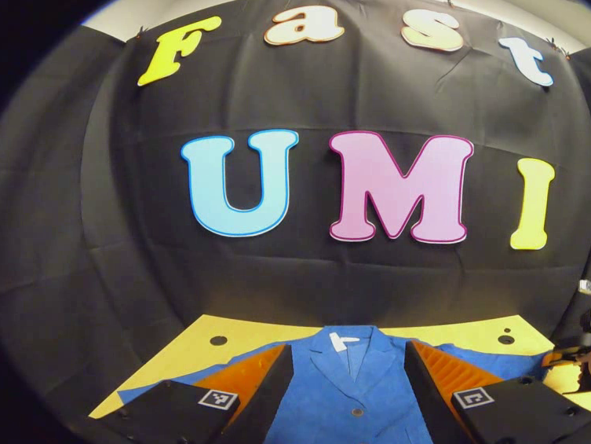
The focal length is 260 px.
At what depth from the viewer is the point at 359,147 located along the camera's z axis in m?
0.55

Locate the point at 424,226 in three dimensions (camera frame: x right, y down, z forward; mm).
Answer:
(312, 9, 553)

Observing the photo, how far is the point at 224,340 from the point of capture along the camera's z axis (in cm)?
63.1

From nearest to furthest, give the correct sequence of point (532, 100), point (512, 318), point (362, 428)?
point (362, 428) → point (532, 100) → point (512, 318)

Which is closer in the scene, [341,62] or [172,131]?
[341,62]

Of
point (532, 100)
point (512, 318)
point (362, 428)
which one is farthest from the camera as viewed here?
point (512, 318)

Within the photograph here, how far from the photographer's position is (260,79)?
1.856ft

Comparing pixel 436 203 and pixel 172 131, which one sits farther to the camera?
pixel 172 131

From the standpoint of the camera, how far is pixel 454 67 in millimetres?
440

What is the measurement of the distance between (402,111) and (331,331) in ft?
2.31

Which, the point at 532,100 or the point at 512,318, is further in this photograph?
the point at 512,318

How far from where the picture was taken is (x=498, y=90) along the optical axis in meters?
0.41

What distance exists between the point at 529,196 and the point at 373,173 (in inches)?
18.07

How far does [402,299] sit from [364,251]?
0.652ft

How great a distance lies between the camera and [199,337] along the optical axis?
2.088 feet

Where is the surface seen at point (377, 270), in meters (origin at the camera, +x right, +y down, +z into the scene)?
(0.214, 0.145, 0.619)

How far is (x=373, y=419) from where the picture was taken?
0.939 feet

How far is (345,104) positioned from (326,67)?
13.3 cm

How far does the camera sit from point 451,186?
0.51m

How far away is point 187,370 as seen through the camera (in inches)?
18.47

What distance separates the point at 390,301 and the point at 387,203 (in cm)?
31.7

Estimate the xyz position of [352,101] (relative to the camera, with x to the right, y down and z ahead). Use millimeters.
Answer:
(123, -335, 534)

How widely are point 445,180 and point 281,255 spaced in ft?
1.56
